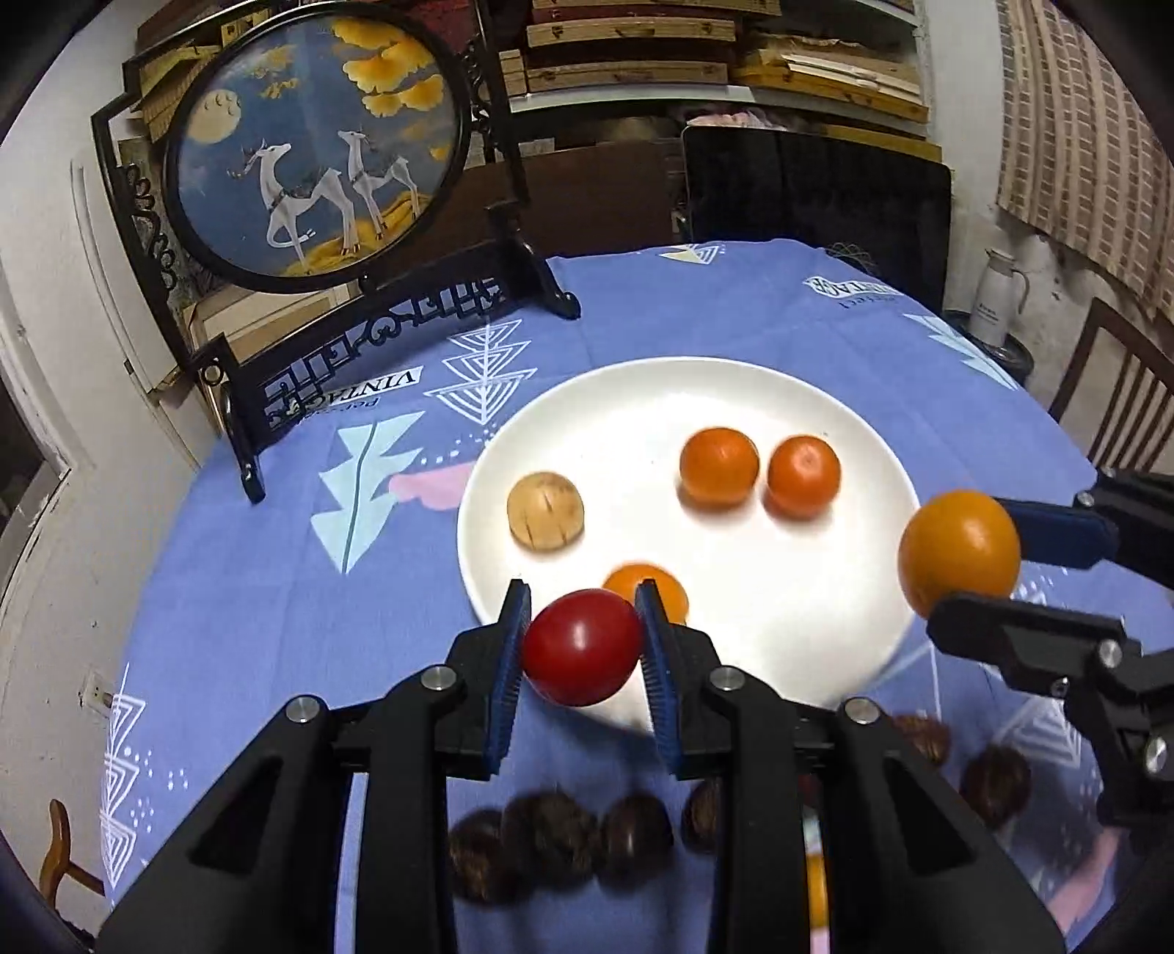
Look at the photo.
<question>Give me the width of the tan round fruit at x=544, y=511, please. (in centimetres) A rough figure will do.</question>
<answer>4 centimetres</answer>
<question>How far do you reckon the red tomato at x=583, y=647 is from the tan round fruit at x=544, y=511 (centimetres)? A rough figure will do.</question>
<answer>14 centimetres</answer>
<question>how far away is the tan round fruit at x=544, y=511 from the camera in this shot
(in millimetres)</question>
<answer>226 millimetres</answer>
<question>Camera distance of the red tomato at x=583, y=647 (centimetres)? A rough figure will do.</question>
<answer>9 centimetres</answer>
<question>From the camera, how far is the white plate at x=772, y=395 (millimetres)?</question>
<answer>290 millimetres</answer>
